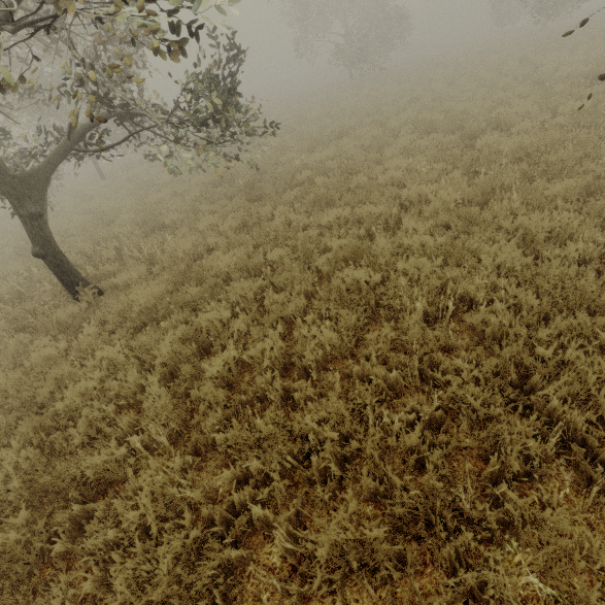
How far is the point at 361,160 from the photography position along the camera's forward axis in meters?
9.81

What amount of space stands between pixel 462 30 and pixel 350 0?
26398 millimetres

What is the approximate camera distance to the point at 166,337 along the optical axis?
4.59m

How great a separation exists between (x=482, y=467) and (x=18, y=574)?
4.28m

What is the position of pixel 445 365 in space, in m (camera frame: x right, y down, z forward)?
(1.50, 0.66, 3.41)

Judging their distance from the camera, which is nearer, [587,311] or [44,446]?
[587,311]

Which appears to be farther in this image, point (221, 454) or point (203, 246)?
point (203, 246)

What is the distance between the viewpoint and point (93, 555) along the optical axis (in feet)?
9.89

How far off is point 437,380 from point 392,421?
65 cm

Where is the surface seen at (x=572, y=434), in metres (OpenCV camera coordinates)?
(2.26, 1.10, 2.71)

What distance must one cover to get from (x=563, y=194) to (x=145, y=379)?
7097 millimetres

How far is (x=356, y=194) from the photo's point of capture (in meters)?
7.56

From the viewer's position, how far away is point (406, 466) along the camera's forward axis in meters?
2.86

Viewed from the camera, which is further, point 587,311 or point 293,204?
point 293,204

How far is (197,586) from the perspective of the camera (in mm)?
2340

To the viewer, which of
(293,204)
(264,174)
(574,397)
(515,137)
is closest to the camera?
(574,397)

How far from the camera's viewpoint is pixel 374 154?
929 cm

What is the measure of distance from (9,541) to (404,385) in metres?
3.93

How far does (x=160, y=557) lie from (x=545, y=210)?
642 cm

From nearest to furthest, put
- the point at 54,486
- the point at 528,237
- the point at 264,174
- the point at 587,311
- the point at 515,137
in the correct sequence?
the point at 587,311 < the point at 54,486 < the point at 528,237 < the point at 515,137 < the point at 264,174

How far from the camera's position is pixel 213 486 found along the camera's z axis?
3.41 m
